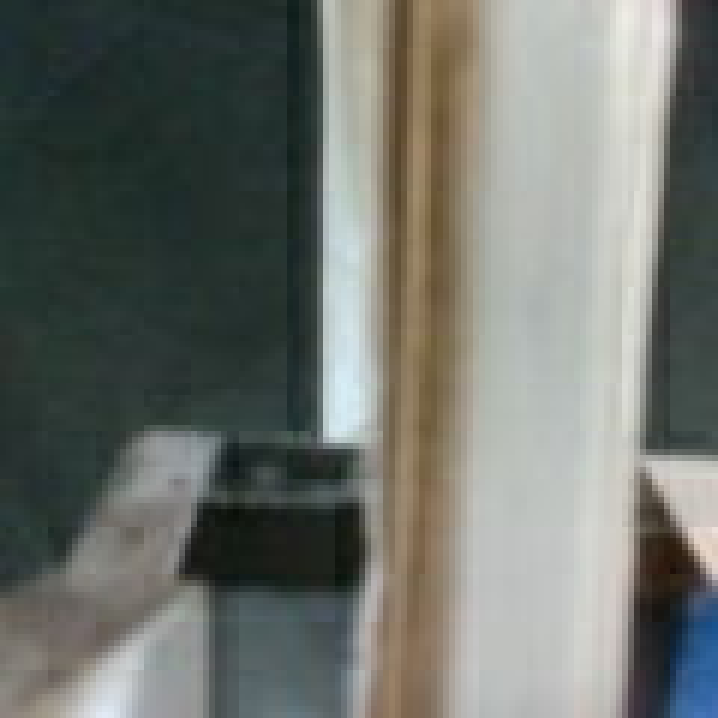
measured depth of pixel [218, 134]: 45.9 cm.
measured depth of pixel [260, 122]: 45.1 cm.
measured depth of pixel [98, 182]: 48.3 cm.
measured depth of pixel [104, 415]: 52.1 cm.
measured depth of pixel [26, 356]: 52.3 cm.
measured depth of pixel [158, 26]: 45.4 cm.
